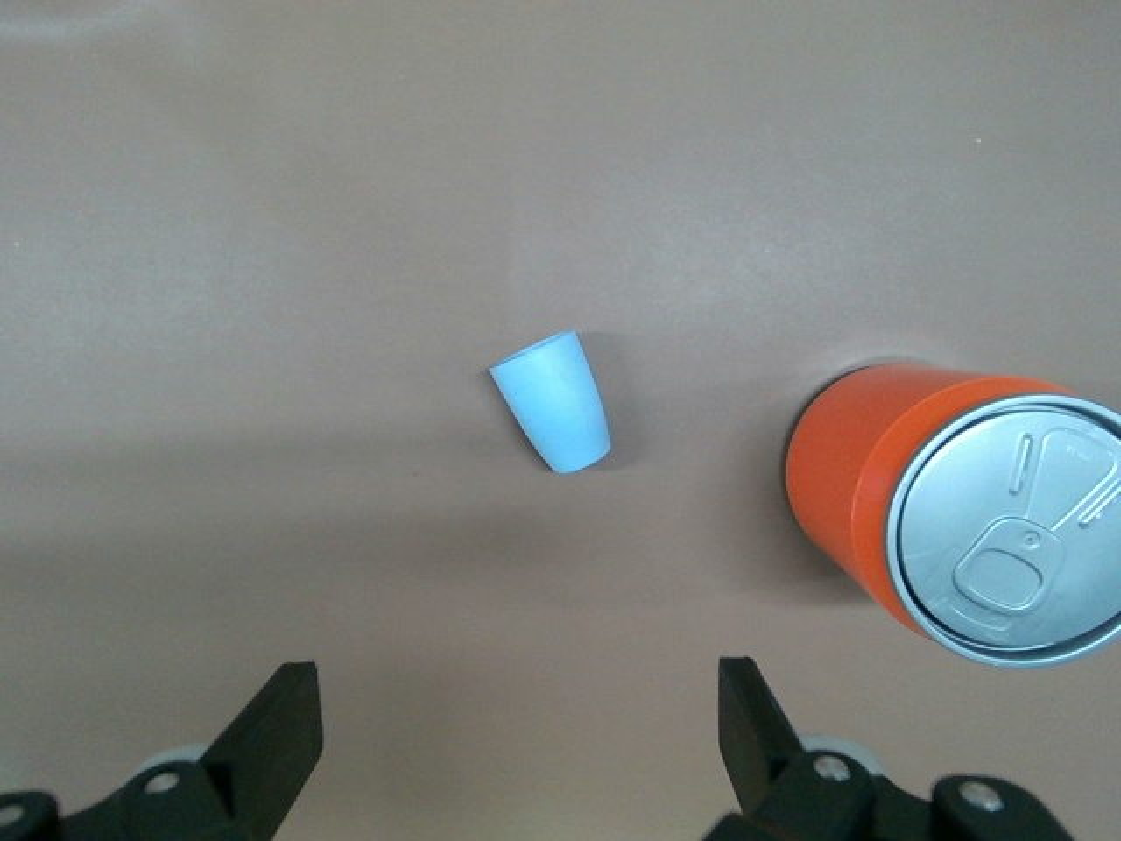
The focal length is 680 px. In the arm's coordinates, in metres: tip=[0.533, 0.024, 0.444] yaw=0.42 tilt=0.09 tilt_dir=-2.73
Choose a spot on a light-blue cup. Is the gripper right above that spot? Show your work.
Light-blue cup: pixel (547, 384)
Spot straight below the gripper: (590, 440)
Error right in the picture: about -0.033 m
Error up in the picture: about 0.046 m
Picture right, in the arm's axes = (cos(yaw), sin(yaw)) = (cos(0.42), sin(0.42)) = (0.913, 0.408)
Picture up, in the arm's axes = (-sin(yaw), cos(yaw)) = (-0.408, 0.913)
Move = error right * picture right + error up * picture up = -0.033 * (0.913, 0.408) + 0.046 * (-0.408, 0.913) = (-0.049, 0.029) m
New position = tip + move = (0.533, 0.024) + (-0.049, 0.029) = (0.484, 0.053) m
Distance to move = sqrt((-0.049)^2 + 0.029^2) = 0.057 m
Lined up (within 0.02 m)? 0.057 >= 0.02, so no
